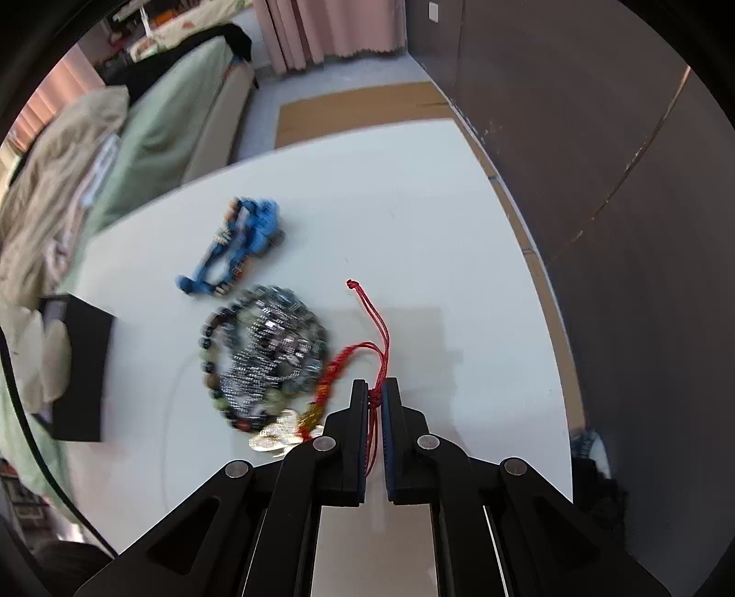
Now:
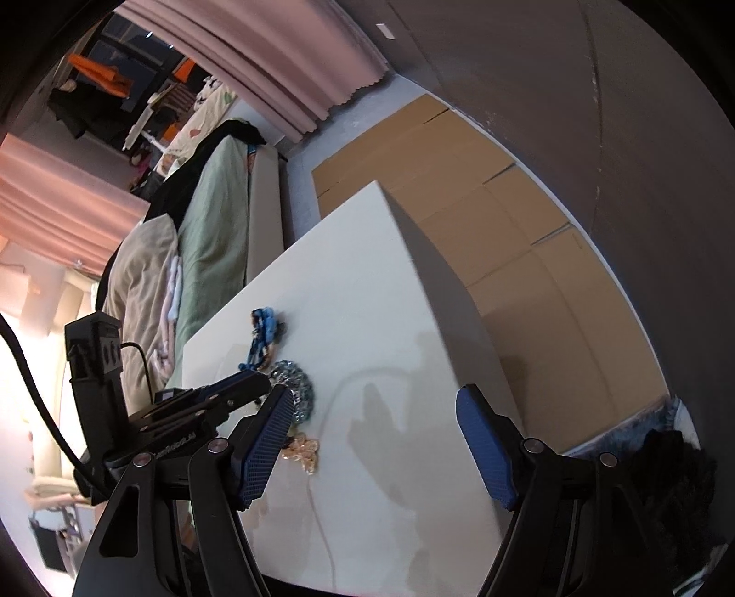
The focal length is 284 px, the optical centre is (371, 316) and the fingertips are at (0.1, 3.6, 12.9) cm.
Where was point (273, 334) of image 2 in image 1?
[267, 242]
